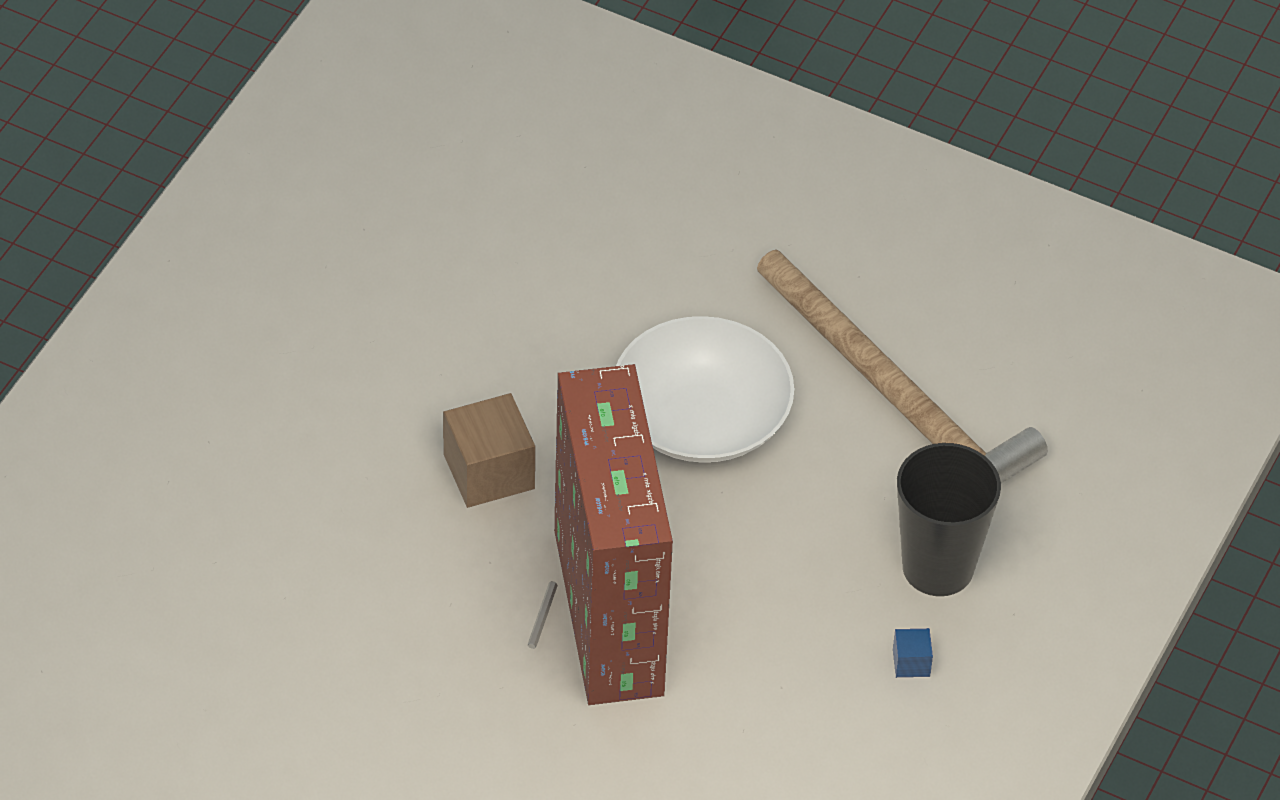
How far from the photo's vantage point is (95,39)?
5186mm

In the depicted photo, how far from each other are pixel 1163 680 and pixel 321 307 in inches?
46.14

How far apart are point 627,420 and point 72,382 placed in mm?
524

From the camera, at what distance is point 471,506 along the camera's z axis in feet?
12.34

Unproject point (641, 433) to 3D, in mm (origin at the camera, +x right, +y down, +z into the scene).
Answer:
(1, 25, 3558)

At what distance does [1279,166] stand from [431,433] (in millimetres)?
1591

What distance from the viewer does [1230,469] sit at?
3.81 metres

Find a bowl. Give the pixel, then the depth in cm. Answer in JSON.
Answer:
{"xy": [710, 387], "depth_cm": 384.1}

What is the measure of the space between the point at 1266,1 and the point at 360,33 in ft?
4.99

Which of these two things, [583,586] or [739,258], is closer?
[583,586]

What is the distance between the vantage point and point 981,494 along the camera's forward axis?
145.32 inches

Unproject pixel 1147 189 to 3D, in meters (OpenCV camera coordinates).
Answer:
(0.547, -0.227, 5.091)

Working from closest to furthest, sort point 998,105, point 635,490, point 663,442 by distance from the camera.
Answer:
point 635,490 → point 663,442 → point 998,105

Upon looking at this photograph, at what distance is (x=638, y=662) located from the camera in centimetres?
361.1

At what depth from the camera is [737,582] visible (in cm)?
372.4

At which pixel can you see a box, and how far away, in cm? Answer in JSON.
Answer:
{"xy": [612, 534], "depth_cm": 349.8}

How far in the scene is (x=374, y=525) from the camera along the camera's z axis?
3749mm

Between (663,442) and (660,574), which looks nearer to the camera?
(660,574)

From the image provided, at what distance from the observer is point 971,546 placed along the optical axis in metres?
3.67
